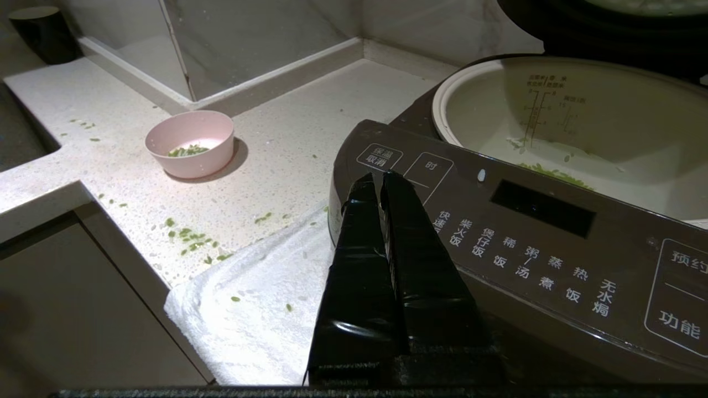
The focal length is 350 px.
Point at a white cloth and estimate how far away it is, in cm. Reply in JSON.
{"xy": [249, 336], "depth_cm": 32.1}
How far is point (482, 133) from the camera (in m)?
0.38
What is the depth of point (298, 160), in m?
0.53
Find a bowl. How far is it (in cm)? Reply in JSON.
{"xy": [200, 129], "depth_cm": 54.6}
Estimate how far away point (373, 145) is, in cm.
20.9
